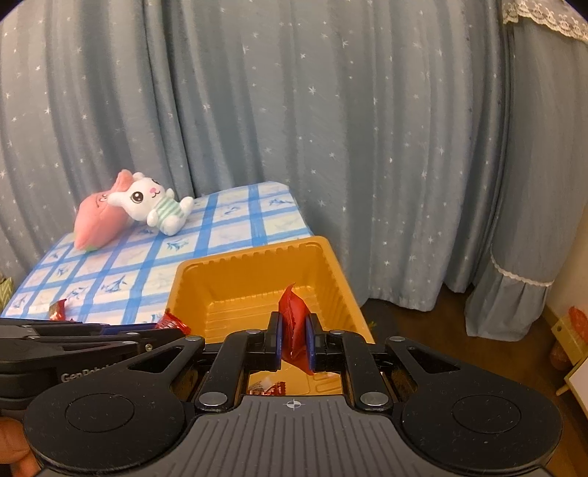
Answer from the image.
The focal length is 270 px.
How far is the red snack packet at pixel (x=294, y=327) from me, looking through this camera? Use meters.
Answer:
0.130 m
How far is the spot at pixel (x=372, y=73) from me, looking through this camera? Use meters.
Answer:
0.733 m
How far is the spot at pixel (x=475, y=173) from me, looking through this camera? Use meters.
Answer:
0.929 m
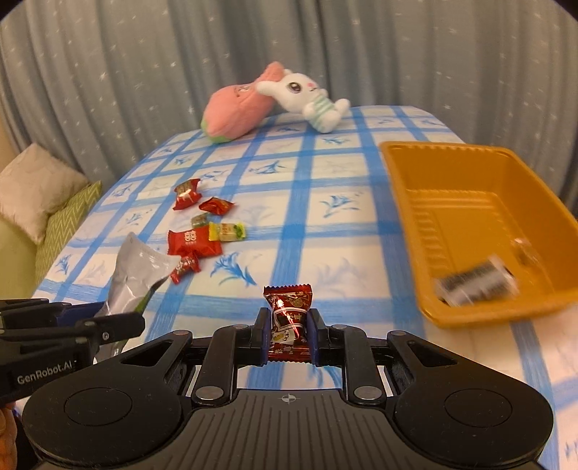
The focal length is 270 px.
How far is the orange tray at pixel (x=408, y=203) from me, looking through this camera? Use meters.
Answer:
0.224 m
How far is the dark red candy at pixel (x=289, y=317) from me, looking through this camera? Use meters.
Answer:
0.135 m
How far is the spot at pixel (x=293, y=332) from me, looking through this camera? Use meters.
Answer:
0.130 m
